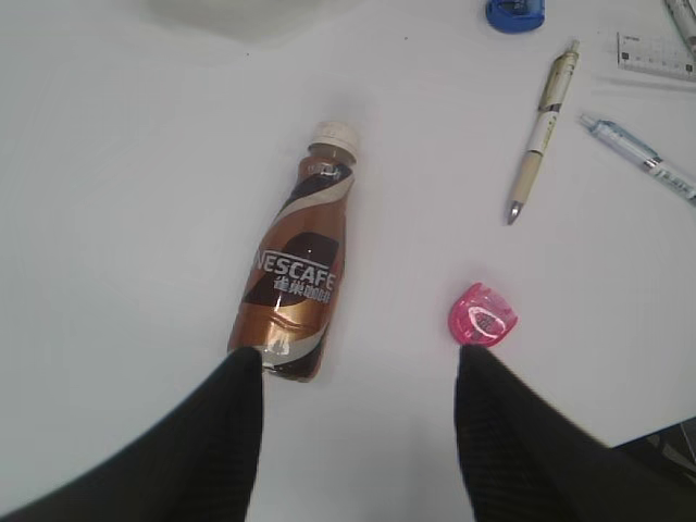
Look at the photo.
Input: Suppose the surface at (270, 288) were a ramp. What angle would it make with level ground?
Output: About 18°
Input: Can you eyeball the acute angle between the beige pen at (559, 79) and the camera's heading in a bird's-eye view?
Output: About 20°
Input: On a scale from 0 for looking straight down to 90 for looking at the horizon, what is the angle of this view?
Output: About 9°
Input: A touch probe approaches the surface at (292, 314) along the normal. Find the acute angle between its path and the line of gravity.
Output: About 11°
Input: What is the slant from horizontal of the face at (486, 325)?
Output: About 6°
